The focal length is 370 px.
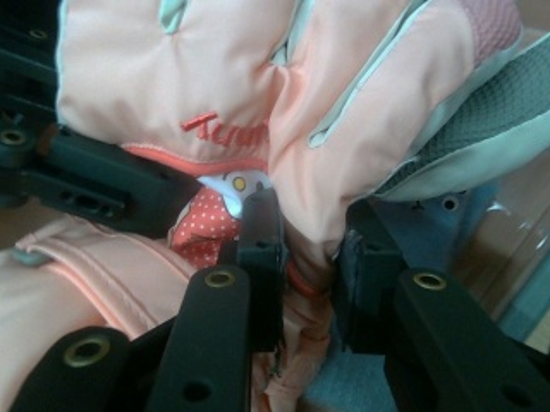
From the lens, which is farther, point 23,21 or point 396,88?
point 23,21

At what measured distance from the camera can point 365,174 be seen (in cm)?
8.1

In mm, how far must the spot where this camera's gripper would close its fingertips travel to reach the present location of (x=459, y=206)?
70

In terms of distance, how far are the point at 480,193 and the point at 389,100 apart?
0.096m

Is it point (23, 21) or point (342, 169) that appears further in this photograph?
point (23, 21)

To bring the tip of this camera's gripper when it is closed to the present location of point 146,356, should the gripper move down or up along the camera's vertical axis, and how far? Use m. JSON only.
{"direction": "down", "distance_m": 0.018}

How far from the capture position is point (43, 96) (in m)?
0.124

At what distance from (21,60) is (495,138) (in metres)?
0.141

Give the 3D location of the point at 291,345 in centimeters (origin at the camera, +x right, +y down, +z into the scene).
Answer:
(0.4, 3.4, 9.0)

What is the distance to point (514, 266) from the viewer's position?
0.476 feet

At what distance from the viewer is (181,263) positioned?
0.362 ft

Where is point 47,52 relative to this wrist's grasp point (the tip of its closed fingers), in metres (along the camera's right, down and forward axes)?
(-0.081, -0.057, 0.008)

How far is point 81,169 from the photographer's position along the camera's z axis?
9.8 cm

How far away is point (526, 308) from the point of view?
0.138 metres

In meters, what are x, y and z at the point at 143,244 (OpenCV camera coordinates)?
(-0.036, 0.011, 0.102)

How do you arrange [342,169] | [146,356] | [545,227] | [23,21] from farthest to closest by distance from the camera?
1. [545,227]
2. [23,21]
3. [342,169]
4. [146,356]

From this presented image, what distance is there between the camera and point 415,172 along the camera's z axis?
94 millimetres

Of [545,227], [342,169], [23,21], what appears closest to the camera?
[342,169]

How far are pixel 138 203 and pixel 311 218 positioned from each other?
0.045m

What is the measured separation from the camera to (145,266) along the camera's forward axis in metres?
0.100

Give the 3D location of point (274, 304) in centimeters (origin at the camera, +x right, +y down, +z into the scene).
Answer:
(0.0, 2.0, 7.6)

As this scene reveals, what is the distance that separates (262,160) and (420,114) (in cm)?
3.9

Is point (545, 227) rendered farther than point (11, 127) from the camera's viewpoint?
Yes

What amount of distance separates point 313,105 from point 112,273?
6.6 centimetres

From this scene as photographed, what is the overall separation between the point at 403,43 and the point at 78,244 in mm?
88

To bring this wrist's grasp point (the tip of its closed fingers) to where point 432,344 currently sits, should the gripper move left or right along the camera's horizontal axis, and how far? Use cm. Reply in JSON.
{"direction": "right", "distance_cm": 1.7}

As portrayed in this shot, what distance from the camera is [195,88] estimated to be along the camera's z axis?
9.4 centimetres
